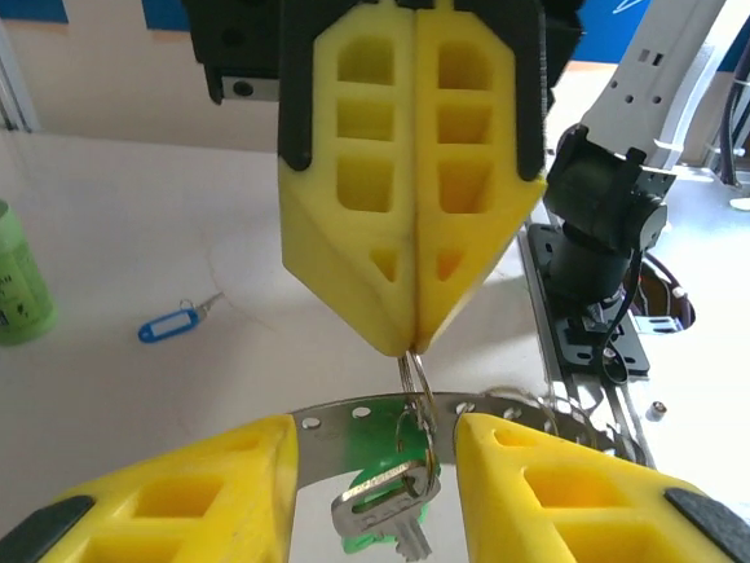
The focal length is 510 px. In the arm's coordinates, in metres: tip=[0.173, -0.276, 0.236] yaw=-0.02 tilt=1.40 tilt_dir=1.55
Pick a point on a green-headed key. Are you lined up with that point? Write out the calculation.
Green-headed key: pixel (388, 498)
Going straight down, the gripper lands at: (376, 495)
Gap right in the picture ≈ 0.002 m
Gap up in the picture ≈ 0.001 m
Picture right, in the arm's axes = (cos(yaw), sin(yaw)) = (cos(-0.02), sin(-0.02)) = (1.000, -0.020)
Picture up, in the arm's axes = (-sin(yaw), cos(yaw)) = (0.020, 1.000)
Move = gap right × picture right + gap up × picture up = 0.002 × (1.000, -0.020) + 0.001 × (0.020, 1.000) = (0.002, 0.001) m
Target = tip + move = (0.173, -0.276) + (0.002, 0.001) = (0.175, -0.275) m
Distance to move = √(0.002² + 0.001²) = 0.002 m
Lined up (within 0.02 m)? 0.002 < 0.02, so yes
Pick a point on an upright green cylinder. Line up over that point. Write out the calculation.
Upright green cylinder: pixel (0, 272)
Going straight down, the gripper lands at: (376, 495)
Gap right in the picture ≈ -0.265 m
Gap up in the picture ≈ 0.228 m
Picture right, in the arm's axes = (cos(yaw), sin(yaw)) = (cos(-0.02), sin(-0.02)) = (1.000, -0.020)
Picture up, in the arm's axes = (-sin(yaw), cos(yaw)) = (0.020, 1.000)
Move = gap right × picture right + gap up × picture up = -0.265 × (1.000, -0.020) + 0.228 × (0.020, 1.000) = (-0.260, 0.233) m
Target = tip + move = (0.173, -0.276) + (-0.260, 0.233) = (-0.087, -0.043) m
Distance to move = √((-0.260)² + 0.233²) = 0.349 m
Lined up already (within 0.02 m)? 0.349 ≥ 0.02, so no
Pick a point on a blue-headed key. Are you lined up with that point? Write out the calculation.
Blue-headed key: pixel (168, 326)
Going straight down, the gripper lands at: (376, 495)
Gap right in the picture ≈ -0.165 m
Gap up in the picture ≈ 0.247 m
Picture right, in the arm's axes = (cos(yaw), sin(yaw)) = (cos(-0.02), sin(-0.02)) = (1.000, -0.020)
Picture up, in the arm's axes = (-sin(yaw), cos(yaw)) = (0.020, 1.000)
Move = gap right × picture right + gap up × picture up = -0.165 × (1.000, -0.020) + 0.247 × (0.020, 1.000) = (-0.160, 0.250) m
Target = tip + move = (0.173, -0.276) + (-0.160, 0.250) = (0.013, -0.026) m
Distance to move = √((-0.160)² + 0.250²) = 0.297 m
Lined up (within 0.02 m)? 0.297 ≥ 0.02, so no
